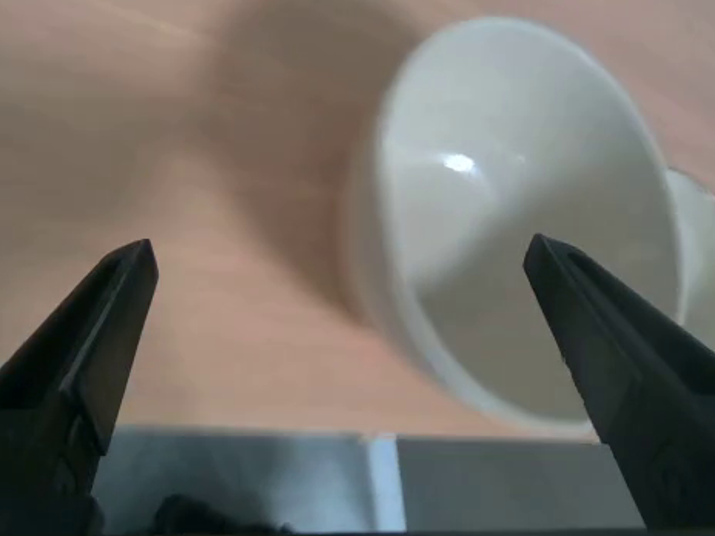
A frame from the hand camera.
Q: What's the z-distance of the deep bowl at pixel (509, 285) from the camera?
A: ~239 millimeters
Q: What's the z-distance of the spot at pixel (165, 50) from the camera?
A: ~191 millimeters
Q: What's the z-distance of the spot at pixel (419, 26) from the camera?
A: ~274 millimeters
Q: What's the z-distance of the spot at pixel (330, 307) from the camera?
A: ~207 millimeters
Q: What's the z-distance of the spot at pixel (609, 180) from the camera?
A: ~226 millimeters
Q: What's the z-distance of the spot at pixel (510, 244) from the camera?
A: ~244 millimeters
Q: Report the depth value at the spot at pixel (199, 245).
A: ~181 millimeters
